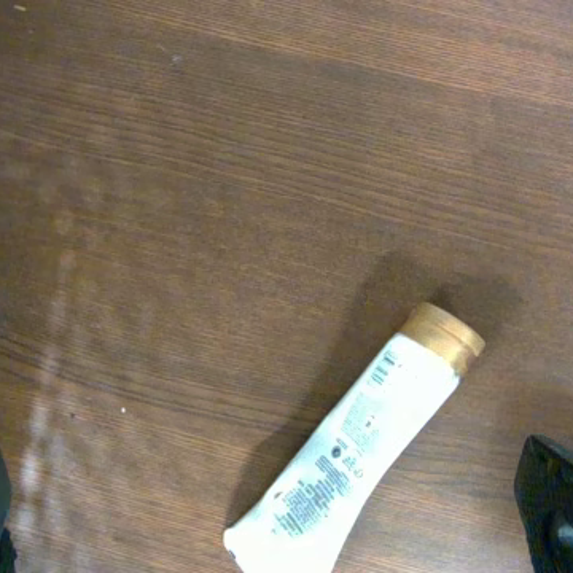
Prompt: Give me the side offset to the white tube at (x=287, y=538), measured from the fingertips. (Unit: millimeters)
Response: Right: 14 mm.

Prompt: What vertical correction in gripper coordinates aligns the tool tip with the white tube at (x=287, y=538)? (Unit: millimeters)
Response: Down: 203 mm.

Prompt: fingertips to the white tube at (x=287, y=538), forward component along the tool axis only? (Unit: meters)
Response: 0.14 m.

